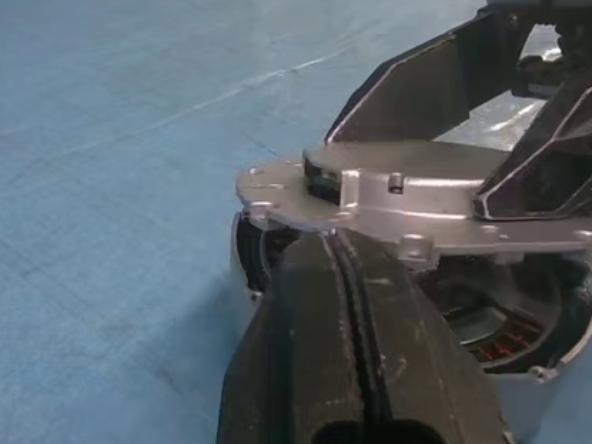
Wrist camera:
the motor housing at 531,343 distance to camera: 5 in
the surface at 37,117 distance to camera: 9 in
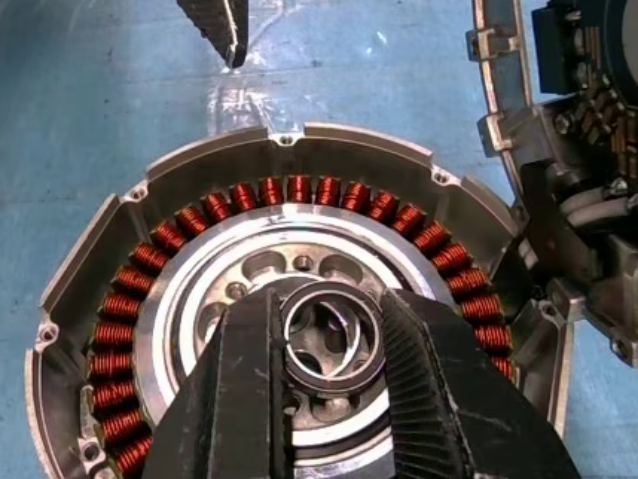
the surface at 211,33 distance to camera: 5 in
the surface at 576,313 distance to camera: 4 in
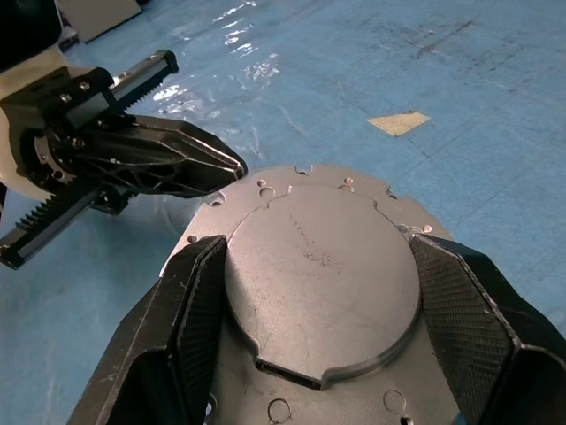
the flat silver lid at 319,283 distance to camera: 4 in
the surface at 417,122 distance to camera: 8 in
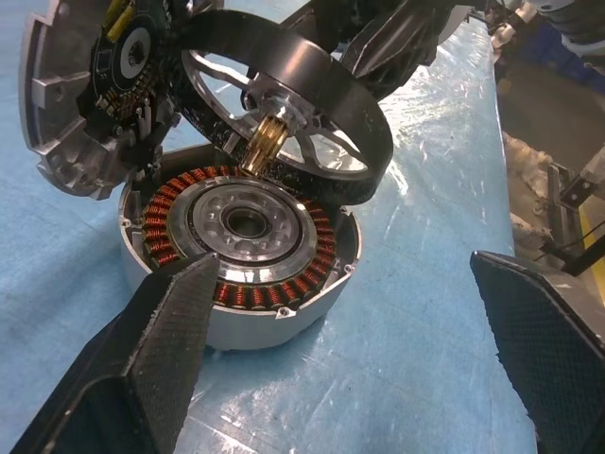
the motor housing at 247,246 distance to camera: 5 in
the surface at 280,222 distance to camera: 6 in
